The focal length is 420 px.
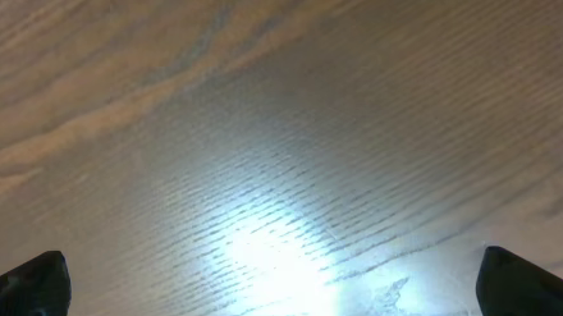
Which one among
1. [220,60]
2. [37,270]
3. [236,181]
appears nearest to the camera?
[37,270]

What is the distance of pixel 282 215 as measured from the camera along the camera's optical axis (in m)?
0.282

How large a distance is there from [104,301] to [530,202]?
30.2cm

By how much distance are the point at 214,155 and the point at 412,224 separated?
13.9 cm

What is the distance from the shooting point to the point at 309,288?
0.976 ft

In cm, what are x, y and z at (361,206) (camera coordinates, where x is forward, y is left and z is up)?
(27.8, -5.2, -3.2)

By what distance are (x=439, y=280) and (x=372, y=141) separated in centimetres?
11.1

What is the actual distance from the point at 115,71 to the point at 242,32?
84 mm

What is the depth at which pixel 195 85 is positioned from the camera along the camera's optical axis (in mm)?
258

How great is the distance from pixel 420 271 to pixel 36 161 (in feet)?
0.891

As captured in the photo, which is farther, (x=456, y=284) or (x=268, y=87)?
(x=456, y=284)

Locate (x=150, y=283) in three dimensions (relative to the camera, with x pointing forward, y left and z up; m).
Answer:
(0.300, 0.094, -0.089)

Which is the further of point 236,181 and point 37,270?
point 236,181

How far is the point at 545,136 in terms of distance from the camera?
0.261m

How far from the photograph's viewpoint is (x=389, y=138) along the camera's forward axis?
0.265 metres

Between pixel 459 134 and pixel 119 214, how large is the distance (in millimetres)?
231

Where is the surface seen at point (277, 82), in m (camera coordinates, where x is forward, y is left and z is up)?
(0.256, 0.003, 0.047)

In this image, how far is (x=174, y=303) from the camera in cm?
30.4

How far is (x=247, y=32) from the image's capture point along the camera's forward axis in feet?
0.812

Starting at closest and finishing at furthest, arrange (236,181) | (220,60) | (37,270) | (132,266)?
1. (37,270)
2. (220,60)
3. (236,181)
4. (132,266)

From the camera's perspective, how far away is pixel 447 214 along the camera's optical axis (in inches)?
10.97

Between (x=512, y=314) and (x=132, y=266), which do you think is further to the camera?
(x=132, y=266)

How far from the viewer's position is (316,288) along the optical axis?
0.297 meters
